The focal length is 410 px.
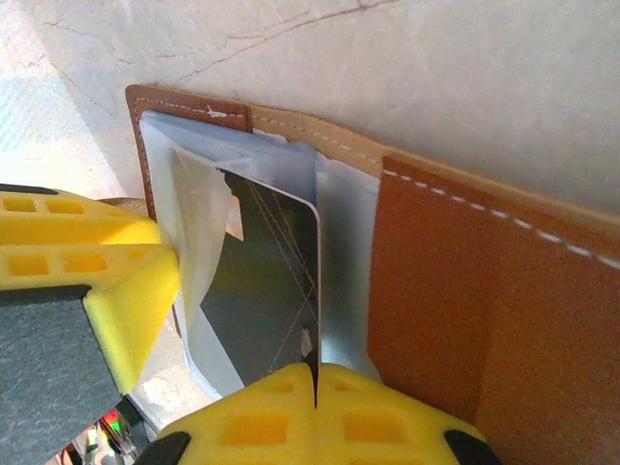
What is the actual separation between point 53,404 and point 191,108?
3.21 inches

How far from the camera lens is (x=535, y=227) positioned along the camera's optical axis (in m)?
0.052

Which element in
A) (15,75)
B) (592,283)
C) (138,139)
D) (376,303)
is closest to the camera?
(592,283)

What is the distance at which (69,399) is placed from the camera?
3.88 inches

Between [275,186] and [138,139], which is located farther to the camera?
[138,139]

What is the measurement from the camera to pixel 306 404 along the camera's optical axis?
0.071 m

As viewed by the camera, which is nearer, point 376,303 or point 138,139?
point 376,303

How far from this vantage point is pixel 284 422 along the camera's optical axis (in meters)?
0.069

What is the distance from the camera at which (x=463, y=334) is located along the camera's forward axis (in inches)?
2.51

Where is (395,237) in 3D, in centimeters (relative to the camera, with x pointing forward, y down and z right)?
(6.9, 0.1, 1.5)

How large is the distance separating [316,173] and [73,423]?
89 millimetres

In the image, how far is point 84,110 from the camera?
16.6 cm

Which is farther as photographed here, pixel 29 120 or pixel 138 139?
pixel 29 120

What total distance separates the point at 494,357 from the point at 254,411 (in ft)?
0.134

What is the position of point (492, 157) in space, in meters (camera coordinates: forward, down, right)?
(0.063, -0.012, 0.028)

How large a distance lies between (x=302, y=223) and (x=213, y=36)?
0.174 ft

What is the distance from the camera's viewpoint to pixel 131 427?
313mm

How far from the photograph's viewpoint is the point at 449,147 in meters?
0.067

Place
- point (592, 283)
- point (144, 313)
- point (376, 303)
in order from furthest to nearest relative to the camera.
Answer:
point (144, 313) → point (376, 303) → point (592, 283)

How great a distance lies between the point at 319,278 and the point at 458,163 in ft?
0.110

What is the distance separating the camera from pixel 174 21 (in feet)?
0.342

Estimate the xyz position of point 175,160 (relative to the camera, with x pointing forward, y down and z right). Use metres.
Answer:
(0.111, -0.020, -0.037)
